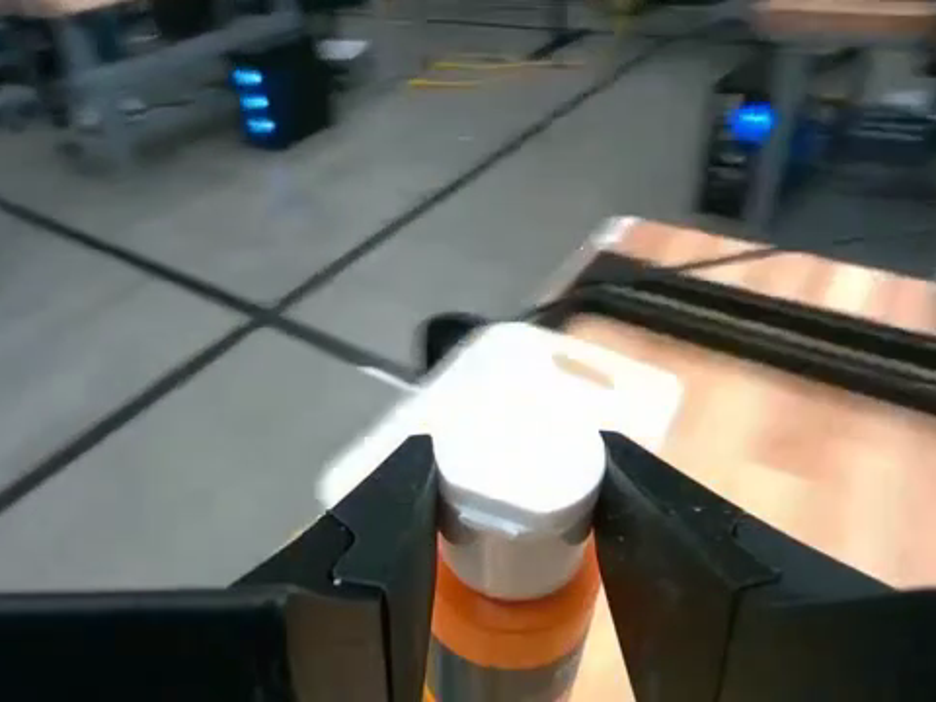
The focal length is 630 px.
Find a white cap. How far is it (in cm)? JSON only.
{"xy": [517, 439], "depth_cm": 9.6}
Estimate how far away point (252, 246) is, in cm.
258.8
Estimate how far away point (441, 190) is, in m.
2.832
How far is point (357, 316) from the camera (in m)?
2.122
